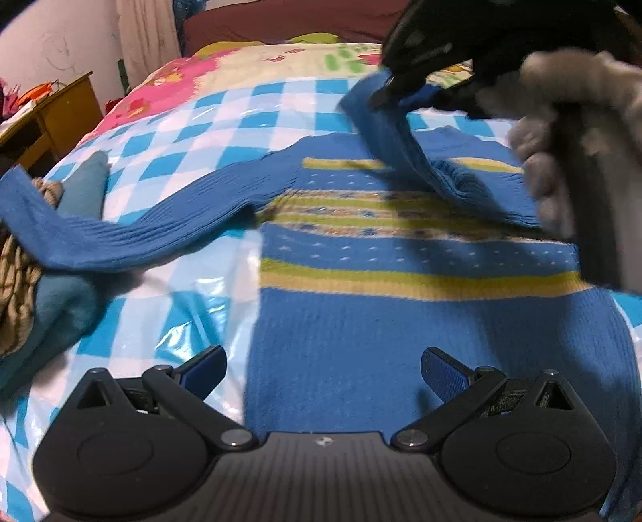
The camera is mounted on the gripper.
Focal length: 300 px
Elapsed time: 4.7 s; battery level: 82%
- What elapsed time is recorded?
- The recorded elapsed time is 4.7 s.
- Estimate how far from the lens the small blue knit sweater seen at (401, 341) is. (in millimetres) Say it as you would aloud.
- one hundred ninety-three millimetres
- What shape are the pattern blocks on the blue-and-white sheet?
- They are square checks.
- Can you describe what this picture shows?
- A blue knit sweater with yellow and green stripes lies on a blue-and-white checked sheet, with a black gripper at the bottom and a gloved hand holding another black device that grips part of the sweater.
- I'd like to know the distance between the blue-and-white checked plastic sheet seen at (193, 133) and the small blue knit sweater seen at (401, 341). (in millimetres) Say it as you would aloud.
- four hundred twenty-three millimetres
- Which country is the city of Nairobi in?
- Nairobi is in Kenya.
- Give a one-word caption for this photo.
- Folding
- Let me know the depth of the point at (291, 394). (in millimetres) Say it as you would aloud.
- one hundred seventy-four millimetres
